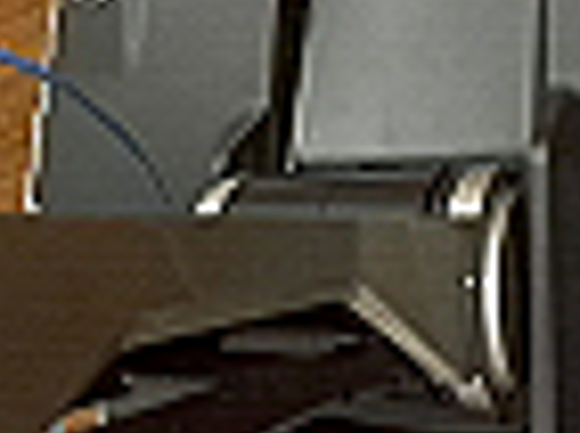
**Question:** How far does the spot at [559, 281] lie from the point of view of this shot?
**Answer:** 36.6cm from the camera.

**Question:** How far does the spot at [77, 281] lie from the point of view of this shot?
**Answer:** 16.4cm from the camera.

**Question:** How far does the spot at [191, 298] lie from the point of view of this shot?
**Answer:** 18.2cm from the camera.

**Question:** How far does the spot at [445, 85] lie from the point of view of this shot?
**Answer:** 47.2cm from the camera.

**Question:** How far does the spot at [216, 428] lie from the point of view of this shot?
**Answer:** 21.6cm from the camera.

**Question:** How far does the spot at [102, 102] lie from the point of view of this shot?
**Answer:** 59.5cm from the camera.

